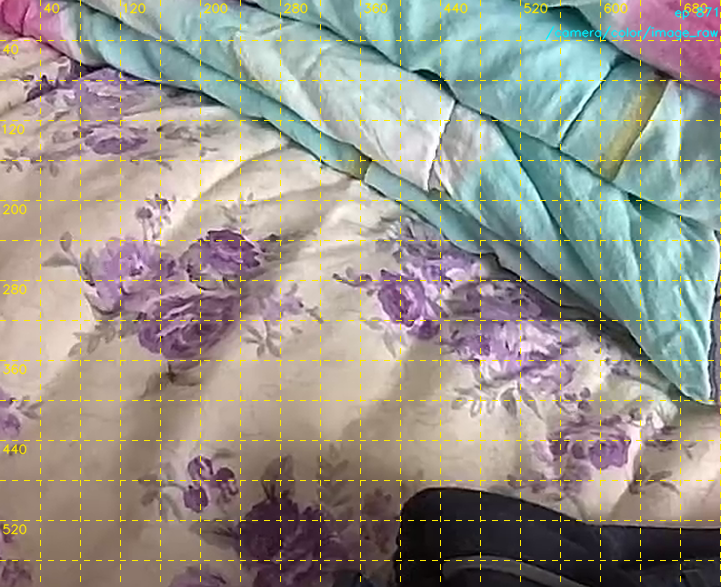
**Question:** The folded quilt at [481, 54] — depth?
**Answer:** Roughly 7.0 inches.

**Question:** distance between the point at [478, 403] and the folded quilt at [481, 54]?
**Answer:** Roughly 3.7 inches.

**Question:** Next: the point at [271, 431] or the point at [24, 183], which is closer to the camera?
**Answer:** The point at [271, 431].

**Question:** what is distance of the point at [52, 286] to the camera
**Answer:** Roughly 5.6 inches.

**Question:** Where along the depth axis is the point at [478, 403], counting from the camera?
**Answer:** Roughly 6.0 inches.

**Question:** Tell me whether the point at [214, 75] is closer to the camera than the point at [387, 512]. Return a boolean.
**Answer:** False

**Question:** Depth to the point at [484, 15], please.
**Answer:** Roughly 6.9 inches.

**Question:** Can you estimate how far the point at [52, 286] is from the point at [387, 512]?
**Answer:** Roughly 3.4 inches.

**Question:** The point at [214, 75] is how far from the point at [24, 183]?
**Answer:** Roughly 2.7 inches.

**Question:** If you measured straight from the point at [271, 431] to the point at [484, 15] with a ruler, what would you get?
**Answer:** Roughly 4.7 inches.

